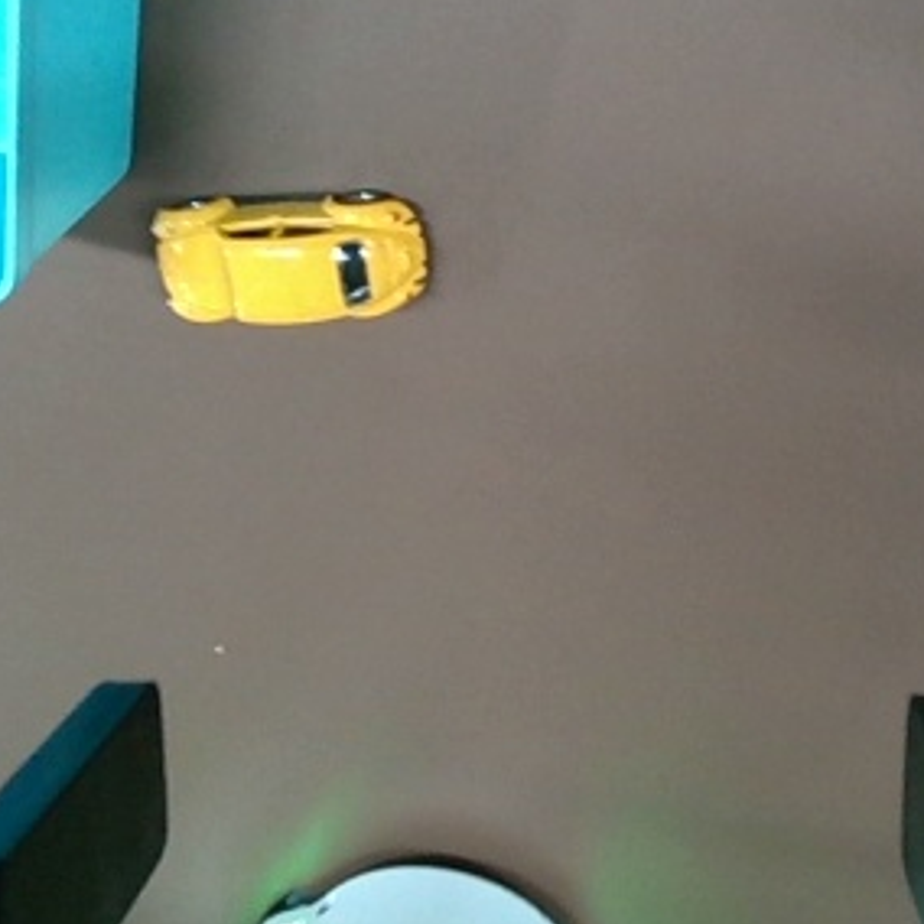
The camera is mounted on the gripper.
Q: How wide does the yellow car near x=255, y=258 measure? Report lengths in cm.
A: approximately 4.7 cm
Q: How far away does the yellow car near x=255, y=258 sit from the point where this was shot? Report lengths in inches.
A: approximately 18.6 in
